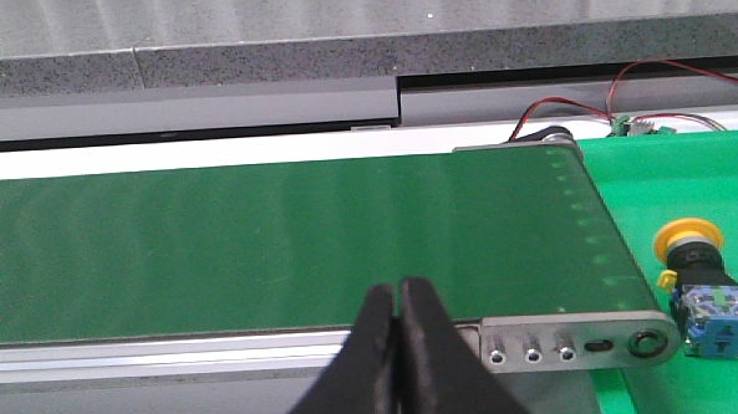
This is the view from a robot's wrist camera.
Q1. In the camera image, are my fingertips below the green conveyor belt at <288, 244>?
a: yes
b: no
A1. a

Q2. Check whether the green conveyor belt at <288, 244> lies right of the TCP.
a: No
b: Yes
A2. a

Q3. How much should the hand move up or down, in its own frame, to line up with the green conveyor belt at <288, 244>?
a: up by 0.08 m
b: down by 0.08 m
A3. b

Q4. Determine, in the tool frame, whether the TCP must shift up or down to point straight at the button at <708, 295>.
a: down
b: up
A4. a

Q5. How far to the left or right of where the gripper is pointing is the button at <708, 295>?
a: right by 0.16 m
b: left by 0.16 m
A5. a

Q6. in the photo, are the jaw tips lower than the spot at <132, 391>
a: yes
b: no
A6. b

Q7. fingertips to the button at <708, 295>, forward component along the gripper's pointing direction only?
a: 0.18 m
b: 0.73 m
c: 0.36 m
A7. a

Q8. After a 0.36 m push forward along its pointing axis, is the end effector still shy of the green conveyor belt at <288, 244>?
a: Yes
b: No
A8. b

